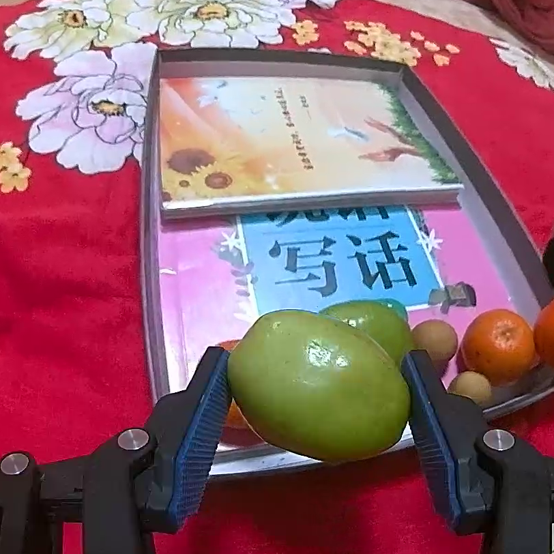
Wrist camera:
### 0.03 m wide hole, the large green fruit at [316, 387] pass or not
No

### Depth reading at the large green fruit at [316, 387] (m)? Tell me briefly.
The camera is 0.097 m from the large green fruit at [316, 387].

